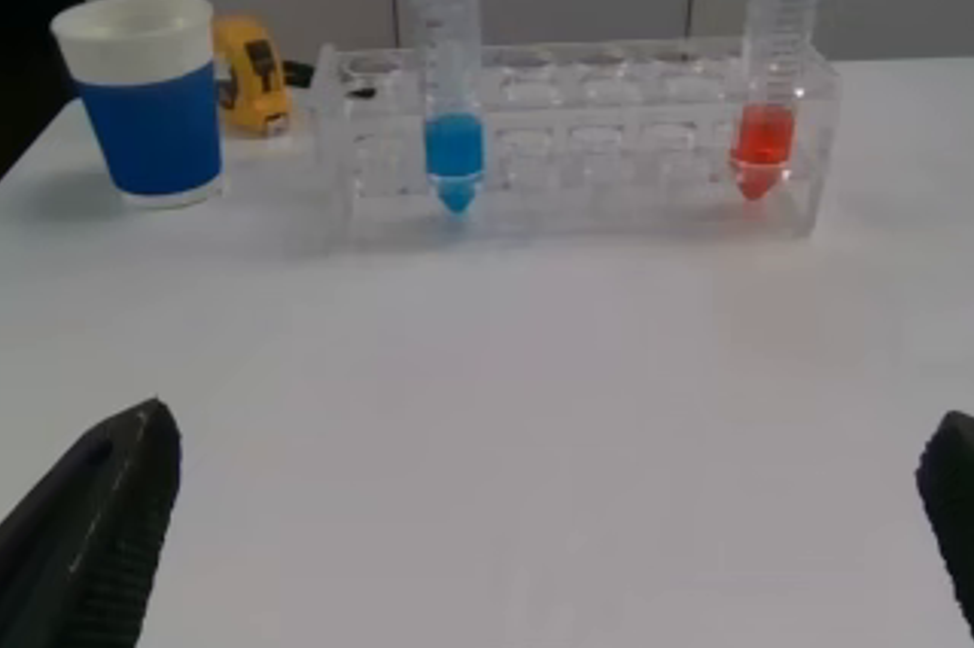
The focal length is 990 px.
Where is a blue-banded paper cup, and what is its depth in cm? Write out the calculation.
Position in the image: (132, 38)
Endpoints: (88, 103), (215, 95)
Apparent span = √((215 − 88)² + (103 − 95)²) = 127 px
Real span ≈ 6.2 cm
Depth = focal length × real span ÷ apparent span = 990 × 6.2 ÷ 127 = 48.3 cm
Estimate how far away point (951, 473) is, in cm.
10.9
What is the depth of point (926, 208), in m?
0.482
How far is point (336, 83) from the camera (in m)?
0.460
